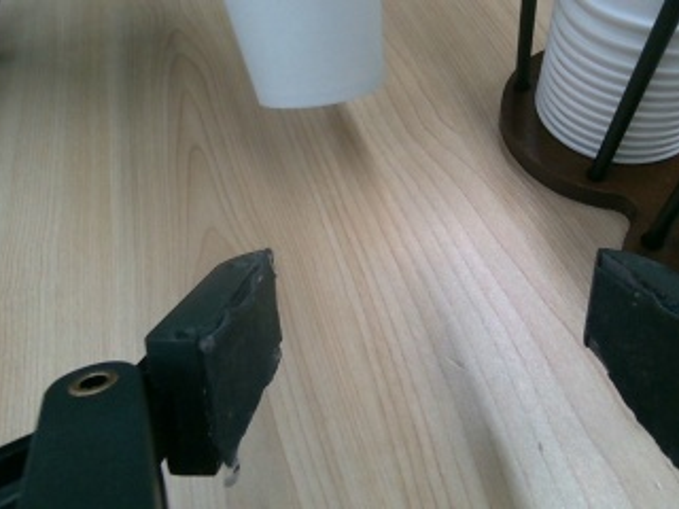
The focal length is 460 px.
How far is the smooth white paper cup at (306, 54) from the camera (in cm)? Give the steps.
True size ≈ 5.4 cm
Opposite edges: (242, 54), (380, 54)
Size in the image = 380 - 242 = 138 px
Distance from the camera = focal length · true size / size in the image = 460 · 5.4 / 138 = 18.0 cm
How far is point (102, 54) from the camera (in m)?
0.302
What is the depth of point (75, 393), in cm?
6.2
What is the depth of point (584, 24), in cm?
16.6
